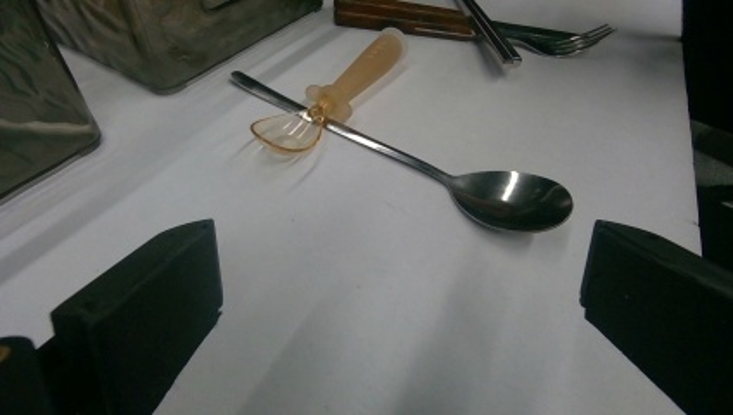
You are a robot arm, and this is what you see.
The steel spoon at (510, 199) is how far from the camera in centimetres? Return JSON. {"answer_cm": 16.3}
